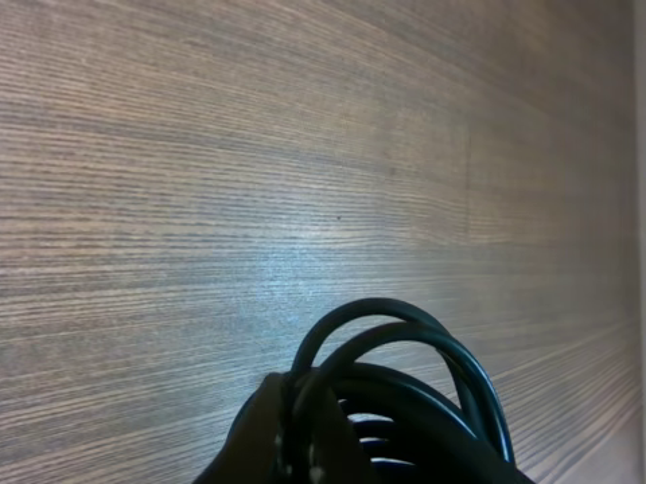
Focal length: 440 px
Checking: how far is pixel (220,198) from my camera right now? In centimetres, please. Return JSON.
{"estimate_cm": 21.9}
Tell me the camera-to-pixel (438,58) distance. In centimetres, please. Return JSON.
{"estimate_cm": 34.5}
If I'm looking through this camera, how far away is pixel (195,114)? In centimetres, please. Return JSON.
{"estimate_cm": 21.2}
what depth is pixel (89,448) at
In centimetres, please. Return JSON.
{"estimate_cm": 17.7}
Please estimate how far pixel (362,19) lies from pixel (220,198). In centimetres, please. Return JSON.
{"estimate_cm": 16.4}
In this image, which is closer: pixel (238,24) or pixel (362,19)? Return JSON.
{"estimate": "pixel (238,24)"}
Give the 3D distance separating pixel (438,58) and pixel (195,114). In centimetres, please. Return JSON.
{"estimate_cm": 21.8}
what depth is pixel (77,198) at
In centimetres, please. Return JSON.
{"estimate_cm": 17.6}
